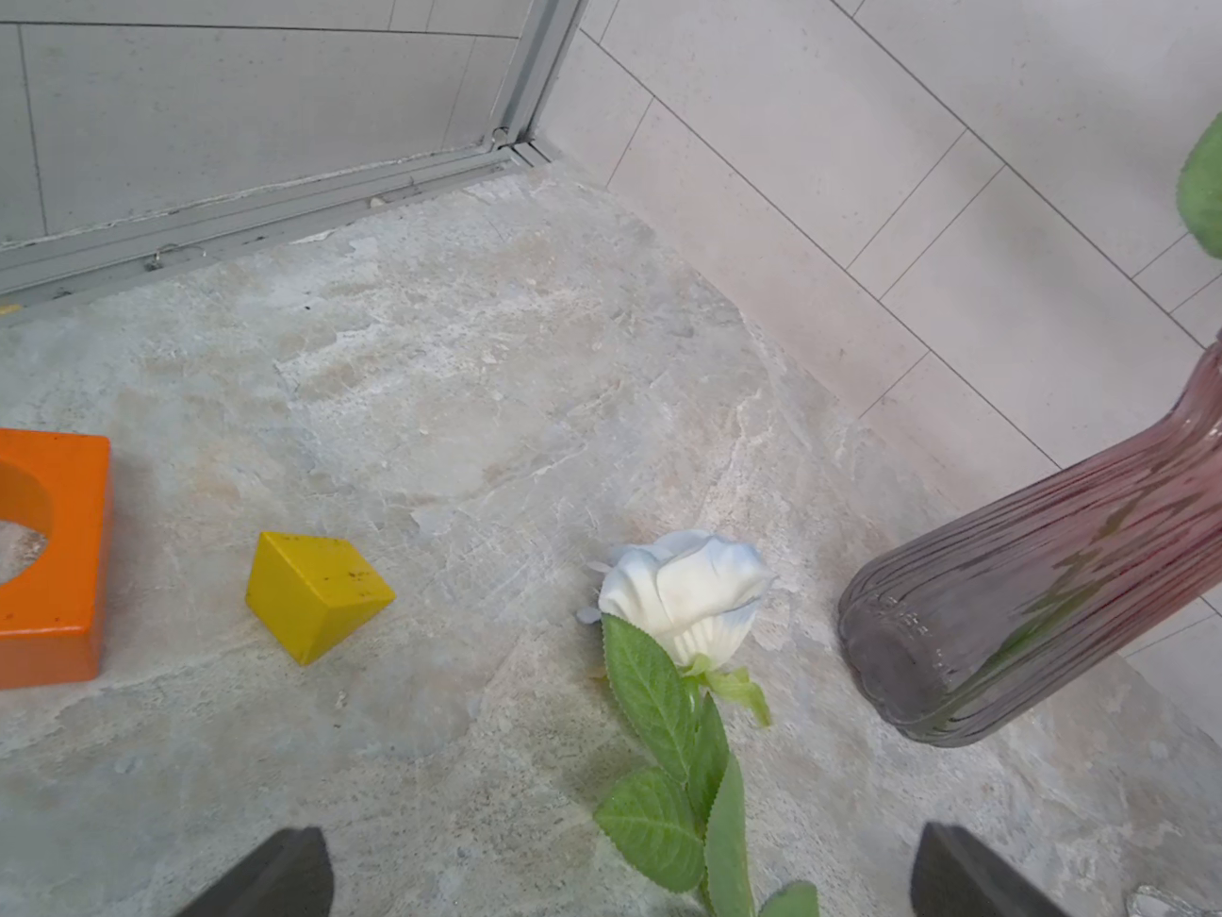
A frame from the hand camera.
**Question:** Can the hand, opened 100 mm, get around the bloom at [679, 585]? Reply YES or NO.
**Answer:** YES

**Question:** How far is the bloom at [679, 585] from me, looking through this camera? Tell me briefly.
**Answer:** Roughly 239 mm.

